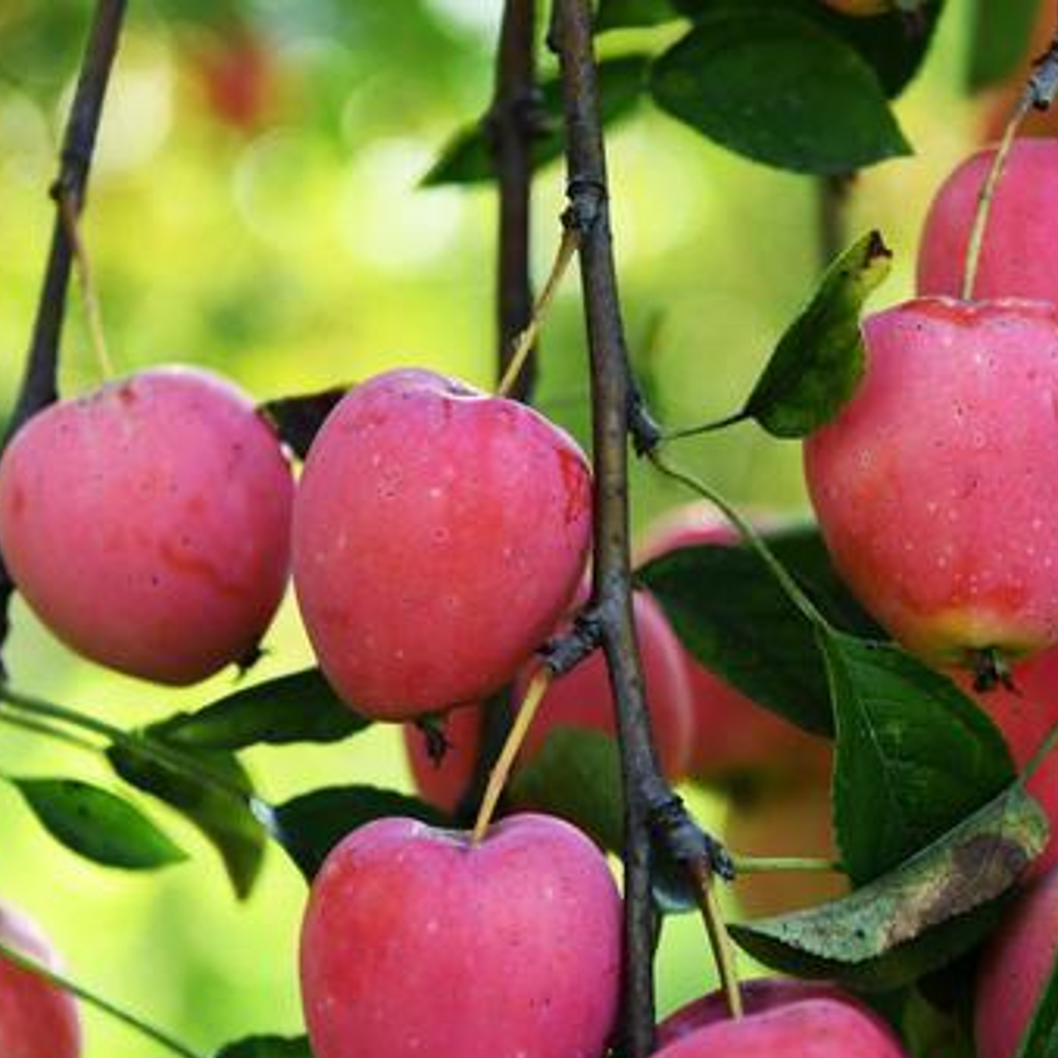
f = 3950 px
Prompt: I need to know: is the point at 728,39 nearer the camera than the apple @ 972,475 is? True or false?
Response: False

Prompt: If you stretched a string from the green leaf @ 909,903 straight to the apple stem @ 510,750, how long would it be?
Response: 5.9 centimeters

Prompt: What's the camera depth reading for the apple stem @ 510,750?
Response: 54.6 centimeters

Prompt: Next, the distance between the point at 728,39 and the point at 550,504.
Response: 14.1 centimeters

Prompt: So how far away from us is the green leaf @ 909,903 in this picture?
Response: 54.8 centimeters

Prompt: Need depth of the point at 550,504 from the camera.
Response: 56.2 centimeters

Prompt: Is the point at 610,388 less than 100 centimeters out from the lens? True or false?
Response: True

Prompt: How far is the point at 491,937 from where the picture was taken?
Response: 53.1 centimeters

